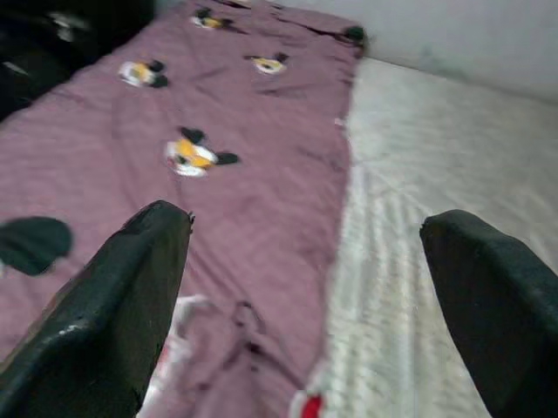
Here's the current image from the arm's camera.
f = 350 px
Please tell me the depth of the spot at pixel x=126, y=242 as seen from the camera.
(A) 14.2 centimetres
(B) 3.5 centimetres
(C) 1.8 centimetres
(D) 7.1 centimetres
(D)
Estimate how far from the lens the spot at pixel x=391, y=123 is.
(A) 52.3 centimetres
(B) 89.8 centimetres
(B)
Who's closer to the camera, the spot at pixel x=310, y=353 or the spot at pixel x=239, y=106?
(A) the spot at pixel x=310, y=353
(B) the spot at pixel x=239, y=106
(A)
